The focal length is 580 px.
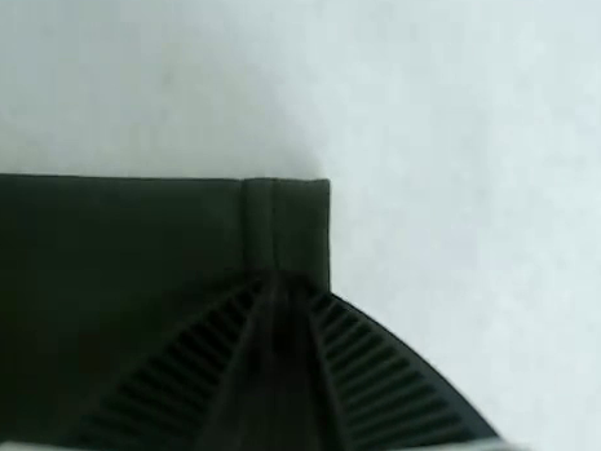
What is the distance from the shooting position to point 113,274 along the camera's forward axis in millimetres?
130

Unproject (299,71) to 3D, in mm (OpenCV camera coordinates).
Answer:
(0, -33, 124)

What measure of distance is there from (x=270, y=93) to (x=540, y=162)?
0.061 meters

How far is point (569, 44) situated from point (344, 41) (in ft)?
0.155

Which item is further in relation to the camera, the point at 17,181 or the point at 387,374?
the point at 17,181

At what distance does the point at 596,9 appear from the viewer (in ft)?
0.389

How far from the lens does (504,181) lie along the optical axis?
128mm

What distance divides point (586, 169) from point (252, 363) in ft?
0.271

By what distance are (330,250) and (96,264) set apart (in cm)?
5.2

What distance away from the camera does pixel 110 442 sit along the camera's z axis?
0.275 feet

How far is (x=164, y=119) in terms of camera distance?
128mm

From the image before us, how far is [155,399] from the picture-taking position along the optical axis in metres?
0.092

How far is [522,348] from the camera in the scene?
13.6cm

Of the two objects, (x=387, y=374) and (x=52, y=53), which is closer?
(x=387, y=374)

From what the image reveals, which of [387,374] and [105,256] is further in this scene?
[105,256]

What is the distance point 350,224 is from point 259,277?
0.024 m

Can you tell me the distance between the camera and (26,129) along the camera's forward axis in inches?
5.09

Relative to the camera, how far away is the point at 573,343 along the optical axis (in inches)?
5.32

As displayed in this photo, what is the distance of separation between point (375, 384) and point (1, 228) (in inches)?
3.44

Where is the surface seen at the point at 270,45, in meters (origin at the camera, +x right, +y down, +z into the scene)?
(-0.006, -0.038, 0.123)

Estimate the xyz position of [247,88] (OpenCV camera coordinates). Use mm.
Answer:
(-11, -30, 125)
